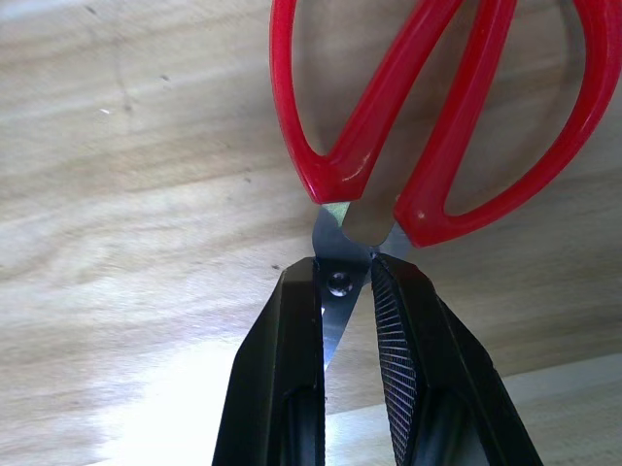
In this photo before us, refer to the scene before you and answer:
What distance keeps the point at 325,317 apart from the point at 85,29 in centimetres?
10.9

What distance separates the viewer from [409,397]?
0.064 meters

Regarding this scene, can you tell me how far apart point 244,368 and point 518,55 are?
106 millimetres

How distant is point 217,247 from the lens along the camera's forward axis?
11.3 cm

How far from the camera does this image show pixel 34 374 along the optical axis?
118 mm

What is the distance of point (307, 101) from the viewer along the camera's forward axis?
0.357 ft

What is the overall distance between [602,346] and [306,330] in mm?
102

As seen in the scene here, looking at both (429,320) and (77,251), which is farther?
(77,251)

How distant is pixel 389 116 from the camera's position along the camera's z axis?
0.093 meters

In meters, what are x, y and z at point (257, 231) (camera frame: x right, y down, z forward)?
(-0.015, -0.001, 0.112)

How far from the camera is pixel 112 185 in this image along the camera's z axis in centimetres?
11.3

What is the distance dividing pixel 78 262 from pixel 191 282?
3.5cm

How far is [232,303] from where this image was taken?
0.114 m

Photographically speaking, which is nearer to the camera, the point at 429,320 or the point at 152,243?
the point at 429,320

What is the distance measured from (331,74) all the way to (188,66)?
42 millimetres

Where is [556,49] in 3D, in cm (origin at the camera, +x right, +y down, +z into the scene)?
(6.8, -5.1, 10.3)

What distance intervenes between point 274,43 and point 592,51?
3.17 inches

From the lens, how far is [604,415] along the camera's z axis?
0.377 feet

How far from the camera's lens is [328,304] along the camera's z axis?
0.106 metres

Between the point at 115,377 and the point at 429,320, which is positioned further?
the point at 115,377

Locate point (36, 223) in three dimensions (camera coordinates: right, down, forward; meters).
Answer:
(-0.082, -0.004, 0.114)
